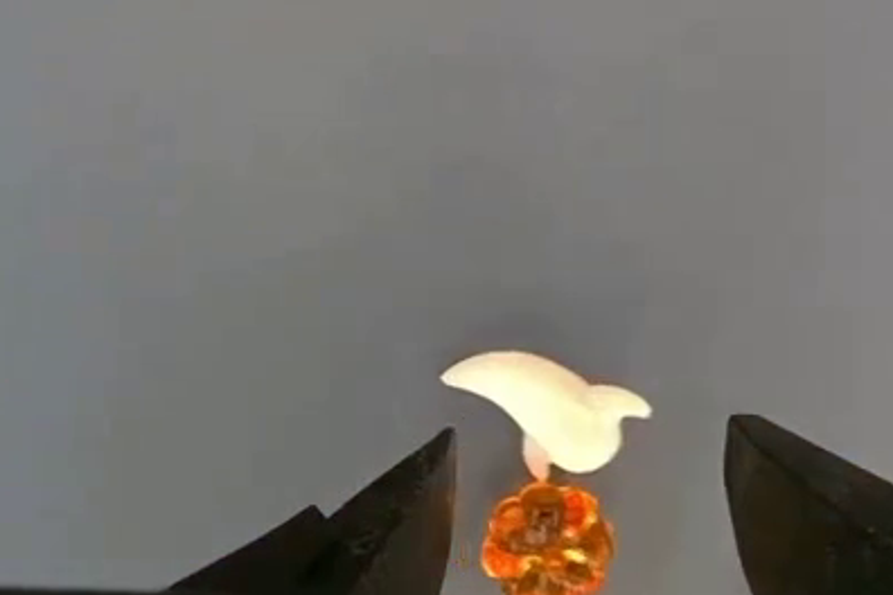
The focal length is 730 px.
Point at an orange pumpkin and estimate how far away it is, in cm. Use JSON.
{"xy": [546, 546], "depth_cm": 12.7}
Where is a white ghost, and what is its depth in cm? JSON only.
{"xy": [549, 406], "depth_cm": 12.2}
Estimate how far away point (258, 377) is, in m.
0.127
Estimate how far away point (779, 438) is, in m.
0.094
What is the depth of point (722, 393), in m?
0.142
